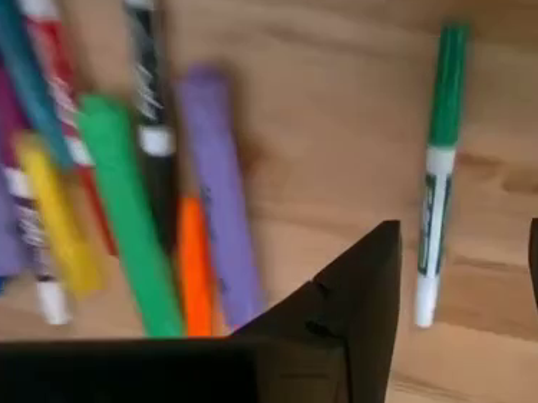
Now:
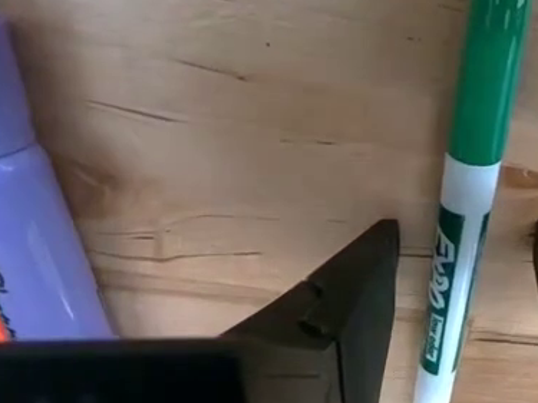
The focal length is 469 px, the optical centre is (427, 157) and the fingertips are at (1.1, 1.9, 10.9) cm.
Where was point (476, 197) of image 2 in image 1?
[443, 165]
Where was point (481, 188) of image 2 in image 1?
[445, 161]
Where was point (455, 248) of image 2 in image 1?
[432, 194]
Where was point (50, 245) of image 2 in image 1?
[233, 188]
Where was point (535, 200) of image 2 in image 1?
[478, 172]
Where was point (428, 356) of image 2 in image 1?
[421, 265]
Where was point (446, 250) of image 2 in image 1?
[430, 197]
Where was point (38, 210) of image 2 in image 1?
[227, 170]
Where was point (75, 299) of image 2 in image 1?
[240, 218]
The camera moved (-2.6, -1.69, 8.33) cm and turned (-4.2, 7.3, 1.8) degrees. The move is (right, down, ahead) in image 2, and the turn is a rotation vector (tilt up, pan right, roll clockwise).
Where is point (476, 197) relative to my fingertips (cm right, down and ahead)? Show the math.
Same point in image 1: (443, 165)
Lens distortion: small
Corrected for the turn = (443, 165) rotated by (4.2, -7.3, -1.8) degrees = (383, 131)
Disparity in x = 383 − 476 = -93 px
Pixels from centre = 383 − 427 = -44 px
Depth = (focal length × move right − pixels from centre × move ahead) / disparity = (469 × (-2.6) − (-44) × 8.33) / (-93) = (-1219.4 − (-366.52)) / (-93) = -852.88 / (-93) = 9.2 cm
Right of the camera = (x − centre x) × depth / focal length = (476 − 427) × 9.2 / 469 = 1.0 cm
Down from the camera = (y − centre y) × depth / focal length = (197 − 157) × 9.2 / 469 = 0.8 cm
From the fingertips = (right, down, depth) − fingertips = (1.0, 0.8, 9.2) − (1.1, 1.9, 10.9) = (-0.1, -1.1, -1.7) cm
Between the fingers? maybe
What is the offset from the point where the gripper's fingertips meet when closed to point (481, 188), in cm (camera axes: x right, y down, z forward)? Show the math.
Same point in image 1: (445, 161)
Lens distortion: small
Corrected for the turn = (445, 161) rotated by (4.2, -7.3, -1.8) degrees = (385, 127)
Disparity in x = 385 − 481 = -96 px
Pixels from centre = 385 − 427 = -42 px
Depth = (focal length × move right − pixels from centre × move ahead) / disparity = (469 × (-2.6) − (-42) × 8.33) / (-96) = (-1219.4 − (-349.86)) / (-96) = -869.54 / (-96) = 9.1 cm
Right of the camera = (x − centre x) × depth / focal length = (481 − 427) × 9.1 / 469 = 1.0 cm
Down from the camera = (y − centre y) × depth / focal length = (188 − 157) × 9.1 / 469 = 0.6 cm
From the fingertips = (right, down, depth) − fingertips = (1.0, 0.6, 9.1) − (1.1, 1.9, 10.9) = (-0.1, -1.3, -1.8) cm
Between the fingers? no
